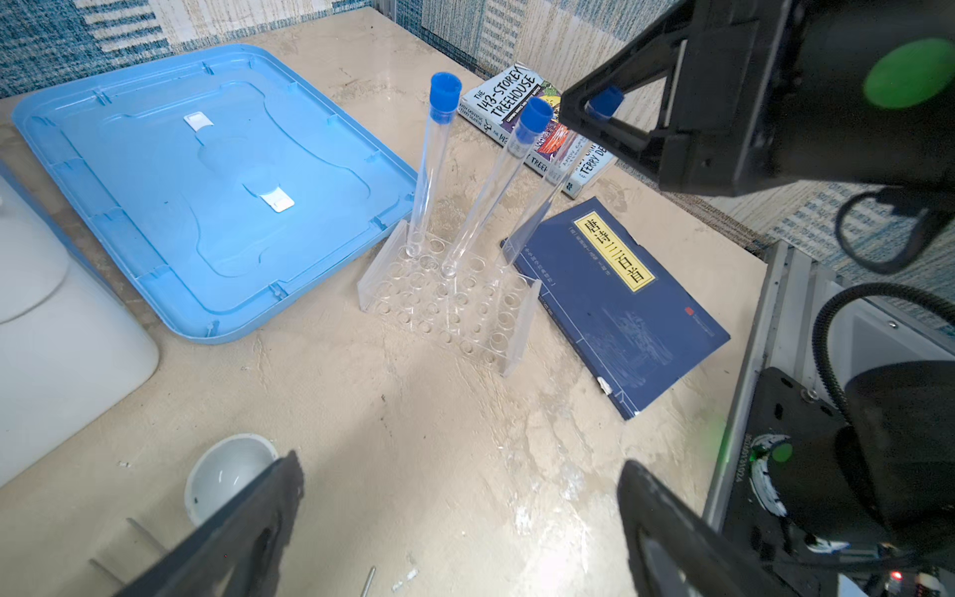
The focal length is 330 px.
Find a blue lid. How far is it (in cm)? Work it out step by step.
Location: (230, 187)
Edges: (102, 245), (312, 86)
Size in pixels = sqrt((312 - 102)^2 + (245 - 86)^2) = 263 px
True size ≈ 26.5 cm
Distance = focal length * true size / size in pixels = 330 * 26.5 / 263 = 33.3 cm
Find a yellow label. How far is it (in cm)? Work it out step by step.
Location: (631, 270)
Edges: (582, 217), (645, 285)
Size in pixels = sqrt((645 - 582)^2 + (285 - 217)^2) = 93 px
True size ≈ 9.1 cm
Distance = focal length * true size / size in pixels = 330 * 9.1 / 93 = 32.3 cm
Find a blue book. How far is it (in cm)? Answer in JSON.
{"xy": [634, 324], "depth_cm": 30.6}
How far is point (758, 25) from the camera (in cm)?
9.8
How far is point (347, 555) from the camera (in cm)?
19.8
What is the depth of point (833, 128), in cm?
10.1
